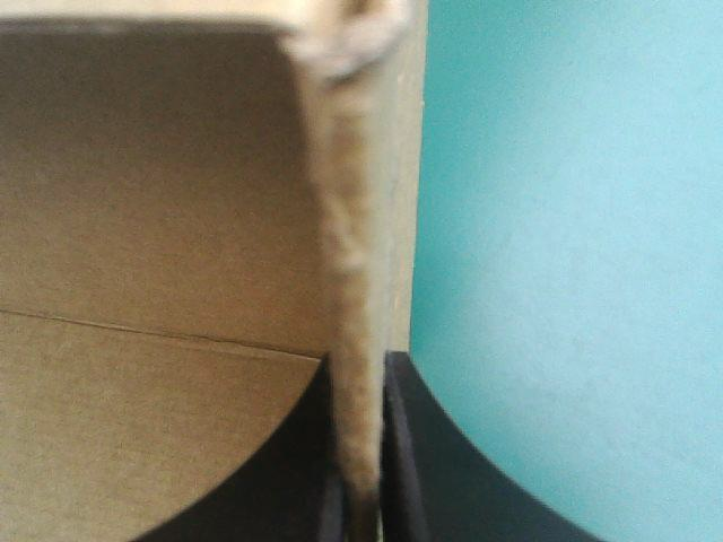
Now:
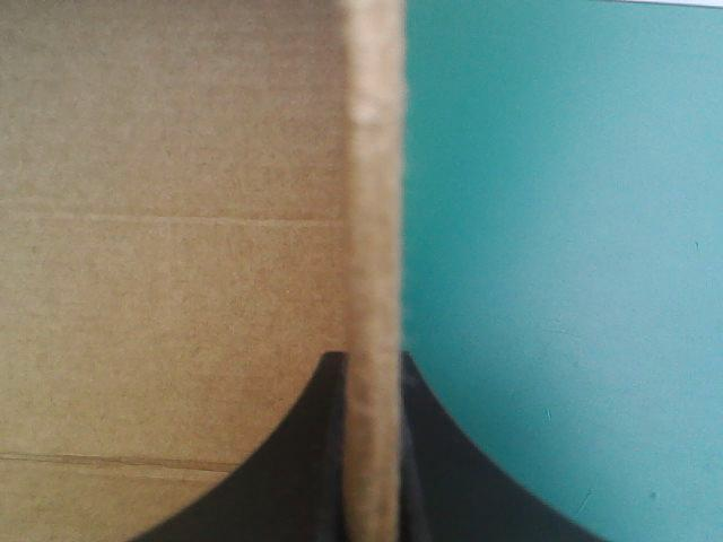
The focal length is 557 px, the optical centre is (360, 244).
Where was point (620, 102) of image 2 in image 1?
out of view
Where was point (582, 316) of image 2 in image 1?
out of view
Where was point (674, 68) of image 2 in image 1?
out of view
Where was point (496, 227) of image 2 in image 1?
[644, 57]
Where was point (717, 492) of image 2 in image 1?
out of view
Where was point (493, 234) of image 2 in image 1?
[637, 68]
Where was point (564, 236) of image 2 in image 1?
out of view
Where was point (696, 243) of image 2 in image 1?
out of view
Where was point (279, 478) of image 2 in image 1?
on the gripper
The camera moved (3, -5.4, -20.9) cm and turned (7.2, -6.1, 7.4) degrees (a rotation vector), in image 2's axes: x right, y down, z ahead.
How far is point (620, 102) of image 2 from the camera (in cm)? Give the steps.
Same point in image 1: out of view, so can't triangulate
Depth by eye ≈ 45.1 cm
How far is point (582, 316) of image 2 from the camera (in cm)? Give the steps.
Same point in image 1: out of view, so can't triangulate
Depth by eye ≈ 40.1 cm
